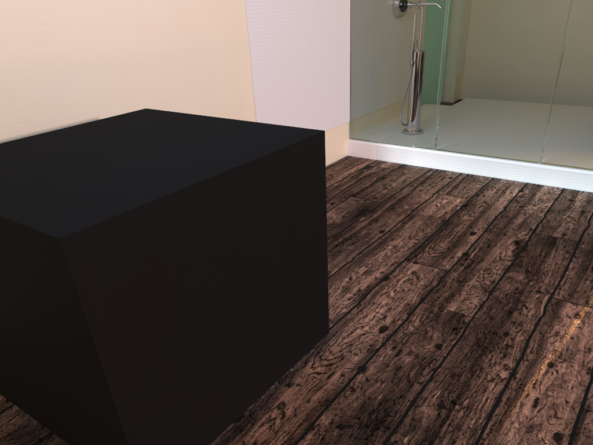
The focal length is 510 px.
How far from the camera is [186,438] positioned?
54.7 inches

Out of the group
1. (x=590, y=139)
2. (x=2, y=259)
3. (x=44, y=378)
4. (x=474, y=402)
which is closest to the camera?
(x=2, y=259)

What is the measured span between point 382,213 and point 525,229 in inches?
29.5

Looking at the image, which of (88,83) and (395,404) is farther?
(88,83)

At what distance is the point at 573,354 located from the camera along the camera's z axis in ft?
5.78

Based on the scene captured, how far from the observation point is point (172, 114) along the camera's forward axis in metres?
1.83

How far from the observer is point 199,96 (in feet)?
8.45

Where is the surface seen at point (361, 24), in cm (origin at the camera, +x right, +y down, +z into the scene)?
(44, -148, 349)

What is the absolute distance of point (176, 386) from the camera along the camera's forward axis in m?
1.29

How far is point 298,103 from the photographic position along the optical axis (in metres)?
3.27

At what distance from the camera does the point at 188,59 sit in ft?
8.09

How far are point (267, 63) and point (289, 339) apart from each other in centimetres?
184

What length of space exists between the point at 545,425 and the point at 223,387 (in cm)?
94

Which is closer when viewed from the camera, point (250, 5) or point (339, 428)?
point (339, 428)

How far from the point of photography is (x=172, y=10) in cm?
233

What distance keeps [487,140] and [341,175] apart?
974 millimetres

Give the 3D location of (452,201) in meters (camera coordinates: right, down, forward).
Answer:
(0.92, -0.24, 3.02)

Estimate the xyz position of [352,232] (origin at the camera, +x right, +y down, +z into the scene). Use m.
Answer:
(0.29, -0.05, 2.70)

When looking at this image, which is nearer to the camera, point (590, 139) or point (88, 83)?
point (88, 83)

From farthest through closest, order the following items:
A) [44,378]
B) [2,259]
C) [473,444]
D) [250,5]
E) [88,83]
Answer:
[250,5]
[88,83]
[473,444]
[44,378]
[2,259]

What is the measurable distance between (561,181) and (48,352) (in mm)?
2992

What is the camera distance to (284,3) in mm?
2933

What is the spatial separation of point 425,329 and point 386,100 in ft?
7.05
